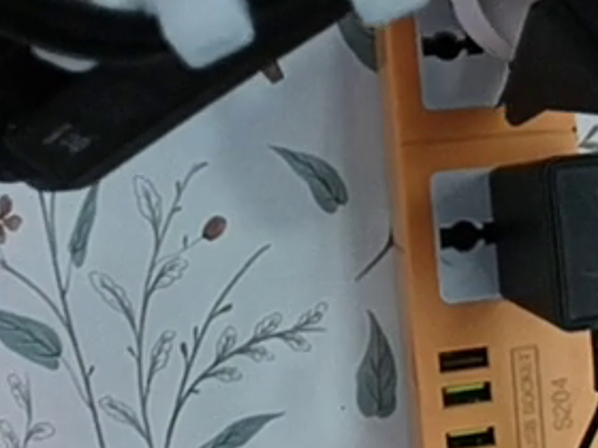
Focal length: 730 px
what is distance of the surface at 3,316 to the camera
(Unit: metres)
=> 0.218 m.
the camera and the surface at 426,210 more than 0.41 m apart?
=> No.
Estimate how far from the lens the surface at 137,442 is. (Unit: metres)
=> 0.216 m.
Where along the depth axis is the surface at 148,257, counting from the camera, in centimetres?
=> 21.6 cm.
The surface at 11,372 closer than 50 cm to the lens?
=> Yes.
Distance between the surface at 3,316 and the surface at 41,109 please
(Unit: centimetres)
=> 16.9 cm.
